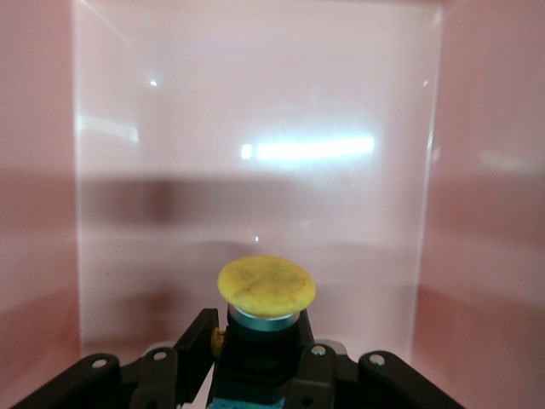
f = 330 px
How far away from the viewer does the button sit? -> 122 mm.
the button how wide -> About 38 mm.
